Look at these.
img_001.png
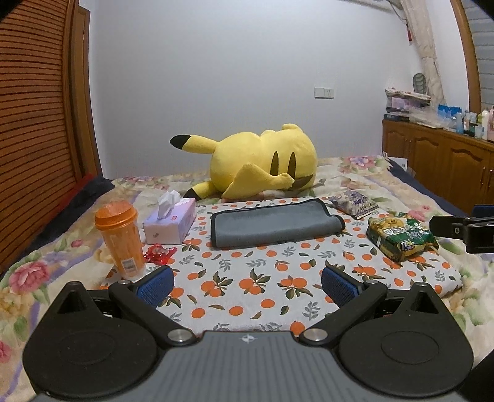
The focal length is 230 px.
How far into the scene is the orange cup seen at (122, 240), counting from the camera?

13.7 inches

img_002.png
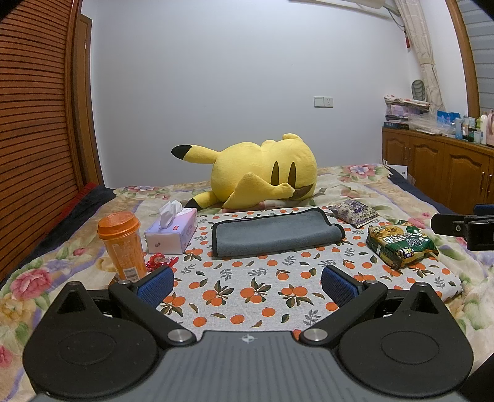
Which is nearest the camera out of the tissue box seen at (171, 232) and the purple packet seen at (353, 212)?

the tissue box

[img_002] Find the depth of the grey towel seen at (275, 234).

21.4 inches

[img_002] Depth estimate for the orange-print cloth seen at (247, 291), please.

15.0 inches

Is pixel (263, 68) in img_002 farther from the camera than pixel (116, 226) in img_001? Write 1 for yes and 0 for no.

1

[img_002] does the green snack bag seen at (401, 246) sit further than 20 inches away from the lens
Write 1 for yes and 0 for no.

0

